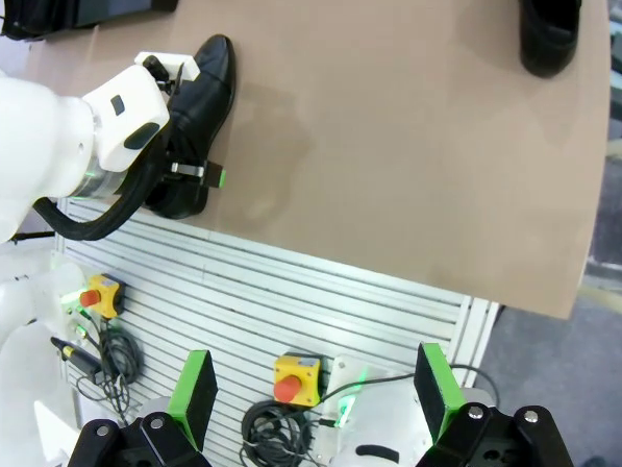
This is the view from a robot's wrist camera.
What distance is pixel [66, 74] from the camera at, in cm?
65.1 cm

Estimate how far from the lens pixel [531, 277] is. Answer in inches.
16.1 in

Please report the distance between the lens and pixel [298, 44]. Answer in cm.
48.2 cm

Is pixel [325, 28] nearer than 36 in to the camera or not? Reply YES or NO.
YES

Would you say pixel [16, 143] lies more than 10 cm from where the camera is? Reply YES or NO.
YES

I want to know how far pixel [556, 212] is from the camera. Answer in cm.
39.3 cm

